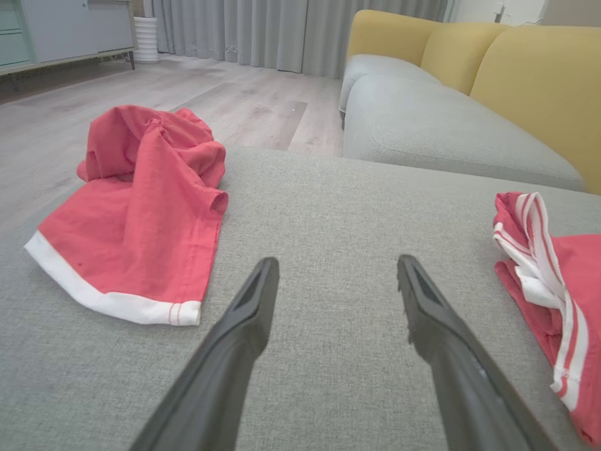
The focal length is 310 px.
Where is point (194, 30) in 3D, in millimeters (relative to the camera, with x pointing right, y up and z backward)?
(-1157, 2145, -3546)

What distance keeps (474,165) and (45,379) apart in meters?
0.768

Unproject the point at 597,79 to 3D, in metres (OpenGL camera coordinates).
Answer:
(0.796, 0.399, -0.724)

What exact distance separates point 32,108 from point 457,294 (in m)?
2.252

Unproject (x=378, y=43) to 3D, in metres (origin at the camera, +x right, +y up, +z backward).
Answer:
(0.668, 1.562, -2.606)

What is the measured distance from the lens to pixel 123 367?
190 mm

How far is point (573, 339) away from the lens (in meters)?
0.167

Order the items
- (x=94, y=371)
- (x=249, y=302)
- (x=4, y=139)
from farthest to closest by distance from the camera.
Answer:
(x=4, y=139) > (x=94, y=371) > (x=249, y=302)

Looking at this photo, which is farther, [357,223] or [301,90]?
[301,90]

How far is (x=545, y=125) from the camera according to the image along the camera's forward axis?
2.954 ft

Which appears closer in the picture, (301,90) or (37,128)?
(37,128)

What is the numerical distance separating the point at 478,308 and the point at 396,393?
0.102 meters

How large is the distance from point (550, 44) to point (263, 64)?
126.31 inches

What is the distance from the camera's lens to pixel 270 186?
0.371 m

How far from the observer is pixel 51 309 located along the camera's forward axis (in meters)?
0.221

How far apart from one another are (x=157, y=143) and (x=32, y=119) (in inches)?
70.65

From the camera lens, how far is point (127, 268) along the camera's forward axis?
0.227m

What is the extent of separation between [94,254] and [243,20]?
12.839 ft

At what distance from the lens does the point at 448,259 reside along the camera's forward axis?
270 mm

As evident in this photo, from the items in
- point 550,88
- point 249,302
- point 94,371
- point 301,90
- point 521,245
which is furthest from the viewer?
point 301,90

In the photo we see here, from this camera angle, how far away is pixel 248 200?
33.9cm

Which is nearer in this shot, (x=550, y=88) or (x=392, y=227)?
(x=392, y=227)

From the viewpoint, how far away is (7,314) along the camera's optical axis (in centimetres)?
21.8
